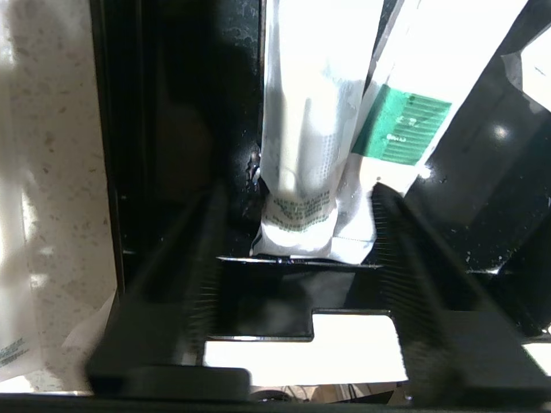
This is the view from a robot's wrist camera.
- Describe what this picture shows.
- Dark gripper fingers reach toward long clear and white packets lying in a shiny black container, with a pale speckled surface to the left.
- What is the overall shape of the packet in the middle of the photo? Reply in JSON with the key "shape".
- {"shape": "long and narrow"}
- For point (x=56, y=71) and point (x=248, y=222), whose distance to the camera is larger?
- Point (x=248, y=222).
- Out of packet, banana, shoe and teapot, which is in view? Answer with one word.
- Packet
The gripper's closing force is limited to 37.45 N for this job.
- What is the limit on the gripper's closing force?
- The closing force is limited to 37.45 N.
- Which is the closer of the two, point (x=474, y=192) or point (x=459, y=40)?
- Point (x=459, y=40).
